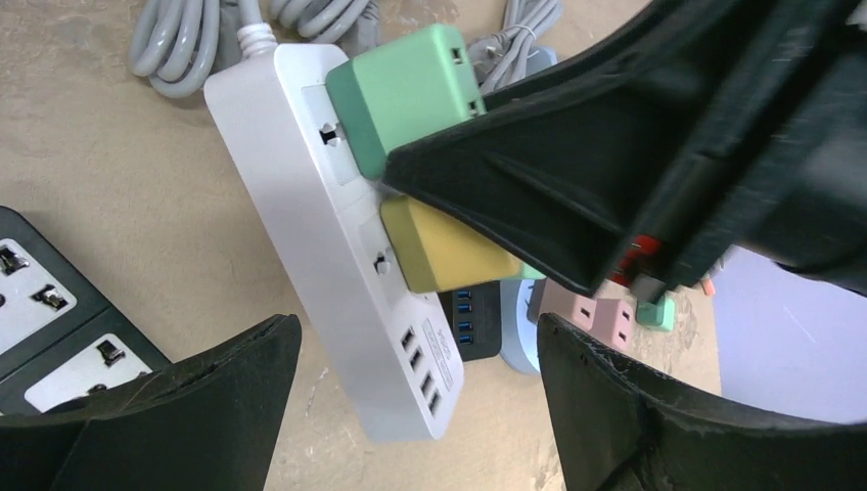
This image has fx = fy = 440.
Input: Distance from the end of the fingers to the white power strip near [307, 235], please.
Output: 4.8 centimetres
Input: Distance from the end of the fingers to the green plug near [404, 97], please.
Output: 7.5 centimetres
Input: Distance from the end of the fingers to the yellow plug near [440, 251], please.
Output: 3.1 centimetres
